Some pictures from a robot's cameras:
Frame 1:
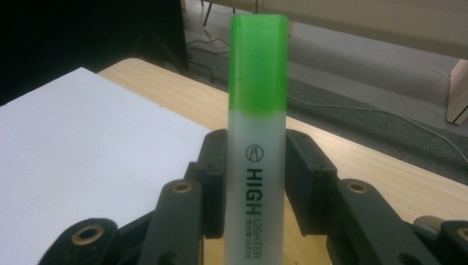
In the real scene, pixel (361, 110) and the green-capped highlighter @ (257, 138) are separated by 1497 mm, point to point.
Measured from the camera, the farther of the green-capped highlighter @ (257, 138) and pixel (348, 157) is pixel (348, 157).
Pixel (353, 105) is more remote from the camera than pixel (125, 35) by 237 mm.
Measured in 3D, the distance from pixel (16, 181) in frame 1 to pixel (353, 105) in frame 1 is 1514 mm.
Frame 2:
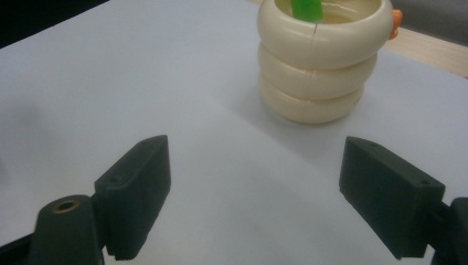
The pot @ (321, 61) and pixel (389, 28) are 50 mm apart.
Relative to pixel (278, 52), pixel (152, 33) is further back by 177 mm.
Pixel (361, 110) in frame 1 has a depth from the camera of 1387 mm.
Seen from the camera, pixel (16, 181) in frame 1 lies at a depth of 256 mm.
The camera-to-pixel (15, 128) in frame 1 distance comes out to 313 mm.
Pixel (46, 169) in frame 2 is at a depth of 233 mm.
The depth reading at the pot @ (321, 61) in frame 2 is 170 mm.
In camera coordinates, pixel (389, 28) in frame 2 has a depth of 165 mm.
